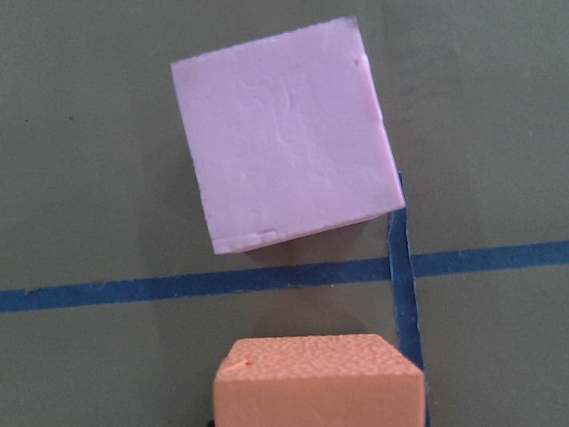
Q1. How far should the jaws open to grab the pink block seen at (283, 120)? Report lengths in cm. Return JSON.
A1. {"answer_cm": 6.1}

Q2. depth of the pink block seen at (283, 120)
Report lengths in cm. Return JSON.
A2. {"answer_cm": 13.1}

